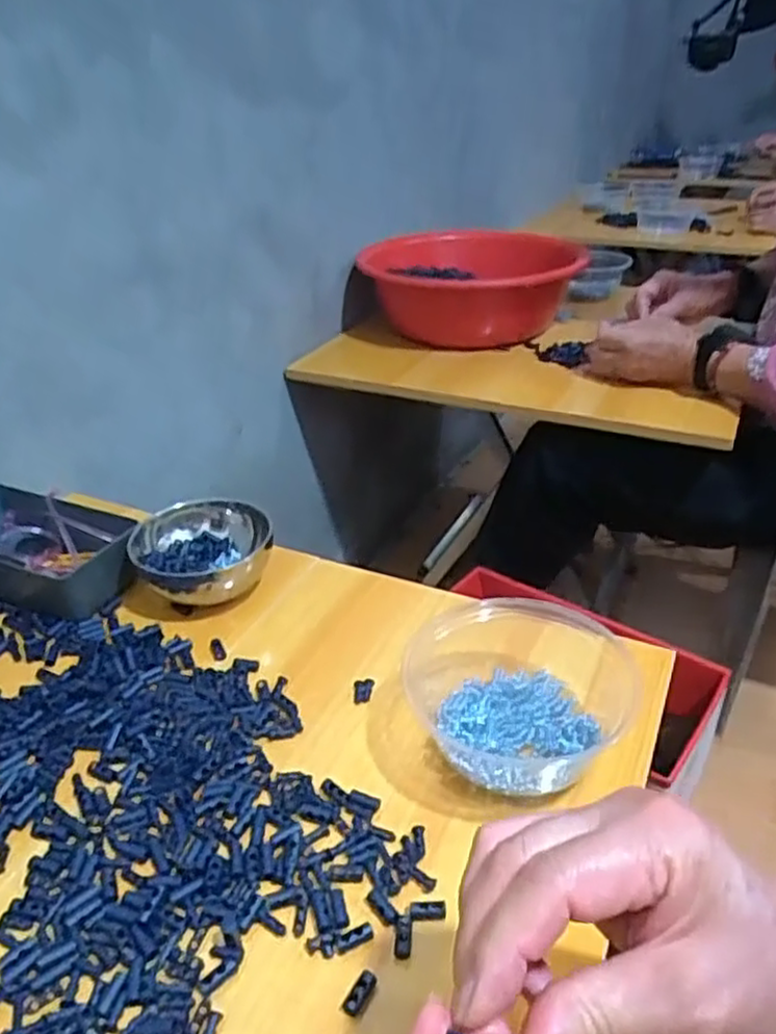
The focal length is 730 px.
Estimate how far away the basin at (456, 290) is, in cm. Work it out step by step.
Edges: (354, 261), (587, 261)
Physical size ≈ 36.1 cm
Size in pixels = 587 - 354 = 233 px
Depth = focal length · physical size / size in pixels = 730 · 36.1 / 233 = 113.1 cm
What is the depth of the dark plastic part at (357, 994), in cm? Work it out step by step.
Edges: (373, 973), (347, 1016)
Physical size ≈ 2.3 cm
Size in pixels = √((373 - 347)² + (1016 - 973)²) = 50 px
Depth = focal length · physical size / size in pixels = 730 · 2.3 / 50 = 33.6 cm
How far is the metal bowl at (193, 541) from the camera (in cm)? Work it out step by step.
Edges: (127, 548), (271, 548)
Physical size ≈ 11.9 cm
Size in pixels = 271 - 127 = 144 px
Depth = focal length · physical size / size in pixels = 730 · 11.9 / 144 = 60.3 cm
